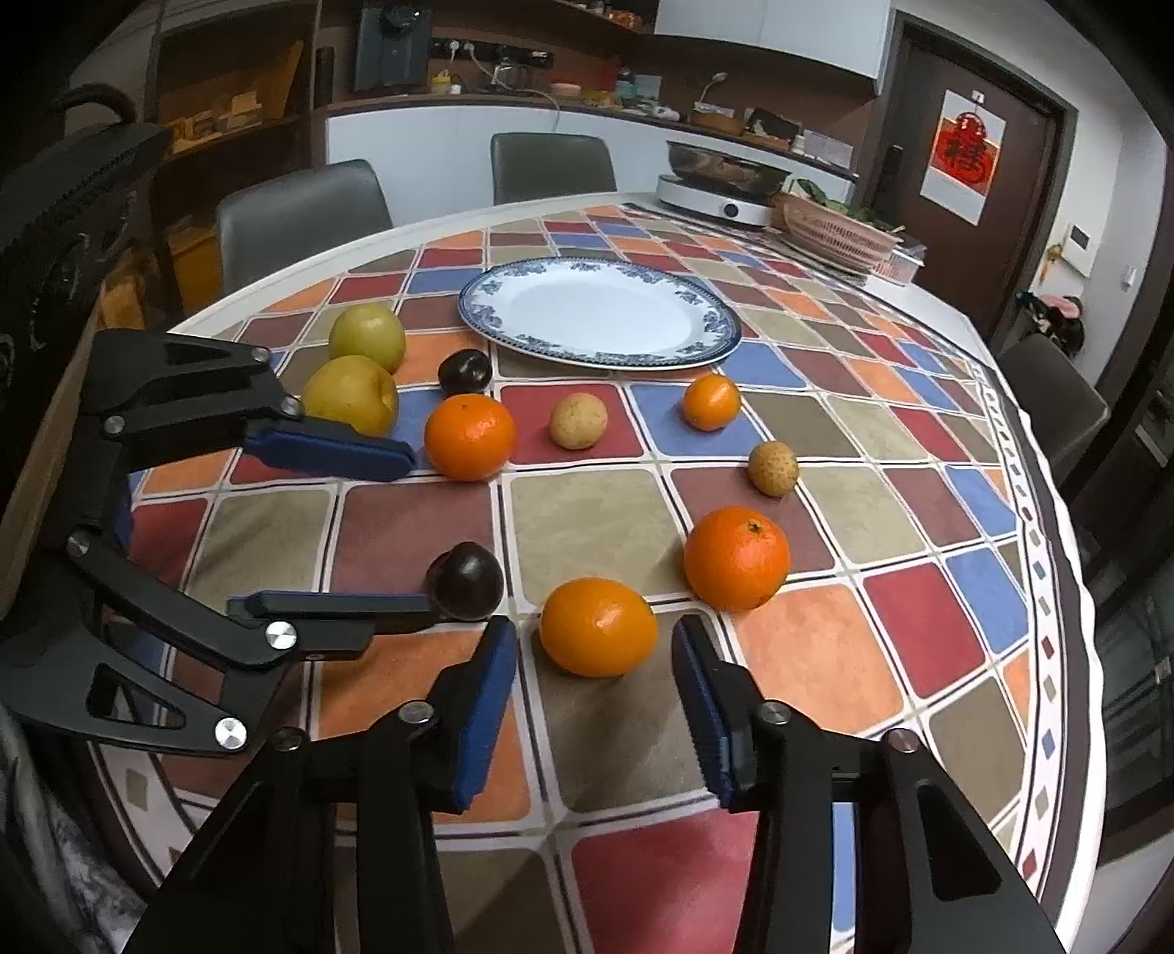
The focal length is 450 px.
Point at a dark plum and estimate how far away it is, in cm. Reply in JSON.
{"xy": [467, 580], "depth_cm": 14.0}
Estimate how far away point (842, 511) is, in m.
0.215
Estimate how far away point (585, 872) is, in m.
0.099
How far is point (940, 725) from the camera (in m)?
0.136
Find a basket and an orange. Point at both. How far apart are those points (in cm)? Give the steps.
Basket: at (837, 235), depth ≈ 57.8 cm
Orange: at (599, 626), depth ≈ 12.9 cm
Gap across the image ≈ 63.3 cm
Depth gap = 57.8 - 12.9 = 44.9 cm
Distance = √(gap across the image² + depth gap²) = √(63.3² + 44.9²) = 77.6 cm
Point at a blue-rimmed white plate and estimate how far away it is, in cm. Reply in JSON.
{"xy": [599, 309], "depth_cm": 33.1}
